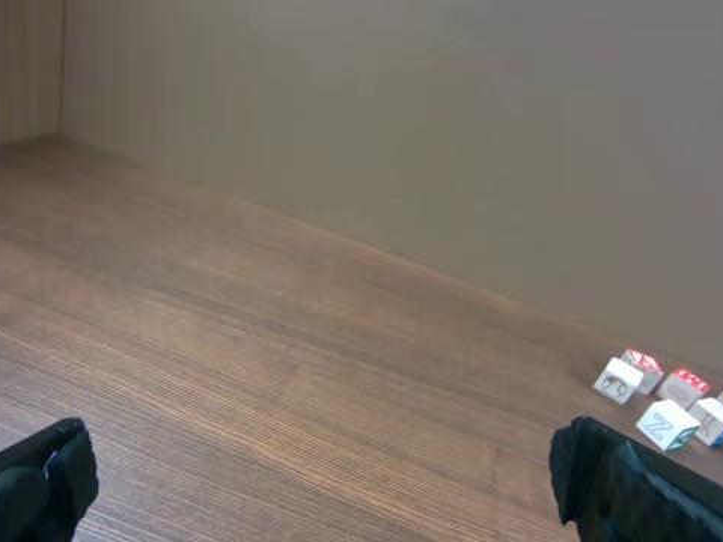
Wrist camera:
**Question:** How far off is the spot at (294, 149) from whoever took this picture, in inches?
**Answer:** Roughly 24.2 in

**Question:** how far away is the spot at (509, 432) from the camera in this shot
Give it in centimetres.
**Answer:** Roughly 40.0 cm

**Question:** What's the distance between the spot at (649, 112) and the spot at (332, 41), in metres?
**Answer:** Roughly 0.347 m

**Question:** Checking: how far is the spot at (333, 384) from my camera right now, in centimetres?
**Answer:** Roughly 38.5 cm

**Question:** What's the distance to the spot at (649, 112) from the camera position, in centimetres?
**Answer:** Roughly 52.0 cm

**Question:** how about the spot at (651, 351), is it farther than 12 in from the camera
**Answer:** Yep

